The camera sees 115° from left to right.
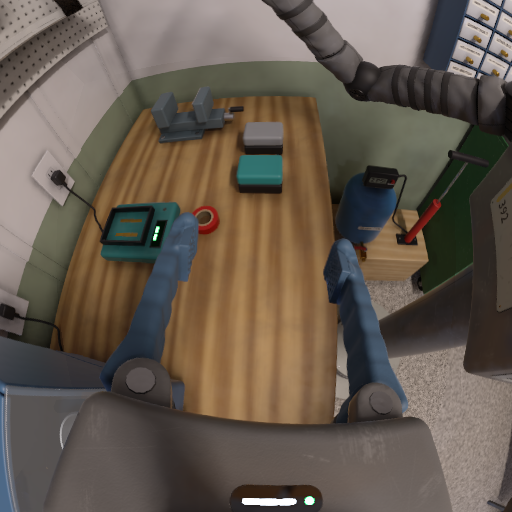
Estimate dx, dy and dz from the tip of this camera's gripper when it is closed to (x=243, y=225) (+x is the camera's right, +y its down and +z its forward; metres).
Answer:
(-0.032, -0.058, 0.355)

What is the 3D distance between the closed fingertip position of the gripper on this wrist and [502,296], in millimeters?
296

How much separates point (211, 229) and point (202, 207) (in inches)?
2.28

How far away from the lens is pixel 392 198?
84.6 centimetres

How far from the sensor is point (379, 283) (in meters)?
1.337

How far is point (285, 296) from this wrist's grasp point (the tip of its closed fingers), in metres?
0.300

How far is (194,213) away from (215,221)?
0.054m

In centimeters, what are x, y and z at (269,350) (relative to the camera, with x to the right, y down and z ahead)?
(2.4, 16.5, 42.3)

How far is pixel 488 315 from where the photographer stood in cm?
21.9

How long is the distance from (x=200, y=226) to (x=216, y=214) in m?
0.042

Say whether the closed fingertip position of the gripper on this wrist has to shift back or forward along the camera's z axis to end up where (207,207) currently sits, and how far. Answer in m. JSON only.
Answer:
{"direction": "forward", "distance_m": 0.360}

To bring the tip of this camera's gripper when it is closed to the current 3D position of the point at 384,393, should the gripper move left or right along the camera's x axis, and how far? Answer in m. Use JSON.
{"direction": "right", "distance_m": 0.038}

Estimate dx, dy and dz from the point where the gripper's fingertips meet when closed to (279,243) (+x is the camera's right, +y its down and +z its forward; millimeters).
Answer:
(42, -18, 331)

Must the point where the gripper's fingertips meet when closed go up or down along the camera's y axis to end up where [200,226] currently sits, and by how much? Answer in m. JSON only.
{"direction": "up", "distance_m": 0.055}

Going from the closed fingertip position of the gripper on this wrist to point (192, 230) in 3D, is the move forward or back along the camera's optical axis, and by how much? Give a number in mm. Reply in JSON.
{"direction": "back", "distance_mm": 24}

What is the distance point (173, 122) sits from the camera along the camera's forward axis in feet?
2.114

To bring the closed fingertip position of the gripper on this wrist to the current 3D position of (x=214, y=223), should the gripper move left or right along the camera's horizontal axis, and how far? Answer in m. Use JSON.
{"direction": "left", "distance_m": 0.091}

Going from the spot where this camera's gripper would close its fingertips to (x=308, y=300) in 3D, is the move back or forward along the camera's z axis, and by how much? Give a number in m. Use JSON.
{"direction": "forward", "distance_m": 0.278}

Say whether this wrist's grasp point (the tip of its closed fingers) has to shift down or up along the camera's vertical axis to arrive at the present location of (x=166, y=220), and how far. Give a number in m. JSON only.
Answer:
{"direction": "up", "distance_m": 0.068}

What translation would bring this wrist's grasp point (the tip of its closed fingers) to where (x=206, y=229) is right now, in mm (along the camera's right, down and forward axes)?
(-107, -48, 337)
